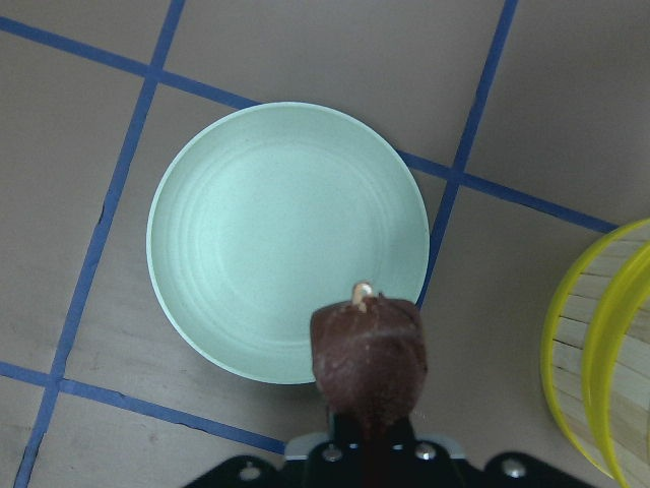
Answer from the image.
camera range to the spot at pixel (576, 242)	14.7in
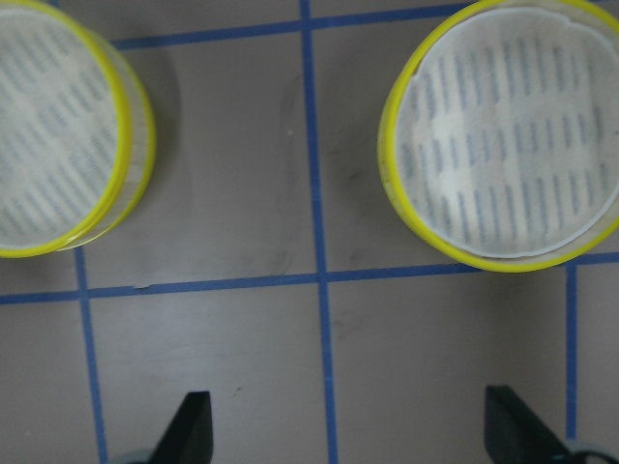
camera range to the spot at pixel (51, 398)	18.5in
